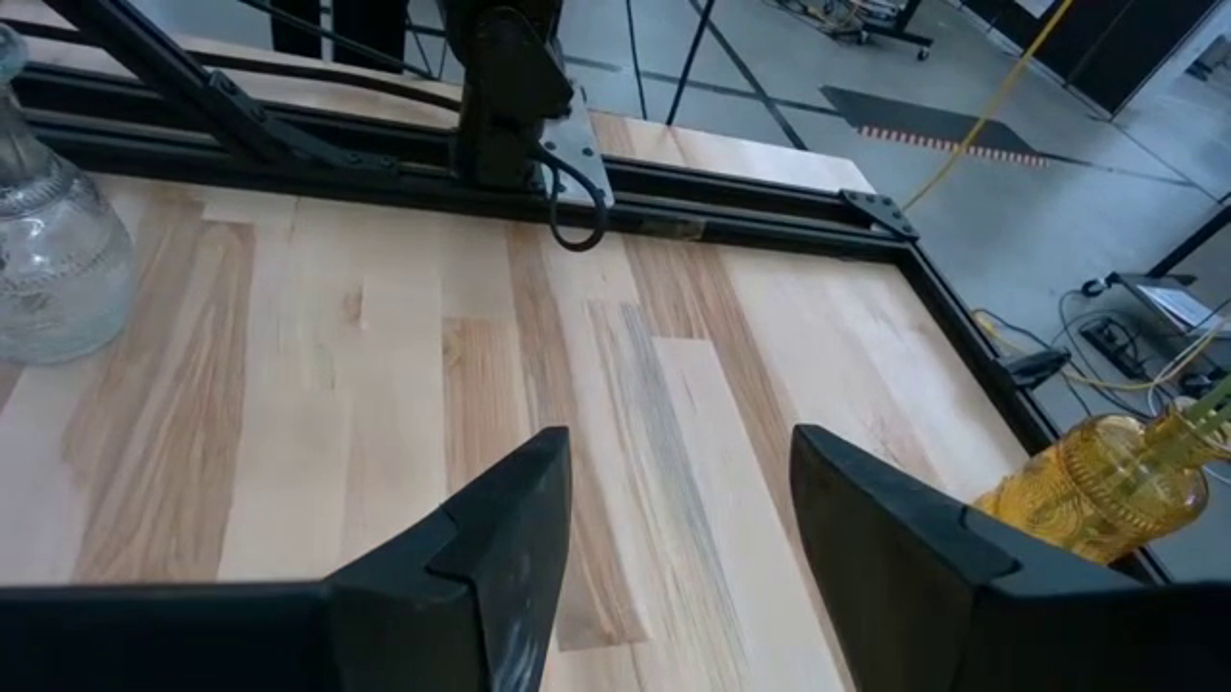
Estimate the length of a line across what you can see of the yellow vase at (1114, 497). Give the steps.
True span ≈ 6.8 cm
Edges: (1079, 426), (1139, 546)
Apparent span = sqrt((1139 - 1079)^2 + (546 - 426)^2) = 134 px
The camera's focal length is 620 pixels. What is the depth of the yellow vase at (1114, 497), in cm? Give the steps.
Distance = focal length * true span / apparent span = 620 * 6.8 / 134 = 31.5 cm
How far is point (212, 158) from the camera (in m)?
0.367
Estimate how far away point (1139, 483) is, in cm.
30.7
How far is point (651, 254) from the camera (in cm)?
46.1
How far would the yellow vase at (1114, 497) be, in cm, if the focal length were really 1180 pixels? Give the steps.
Distance = focal length * true span / apparent span = 1180 * 6.8 / 134 = 59.9 cm
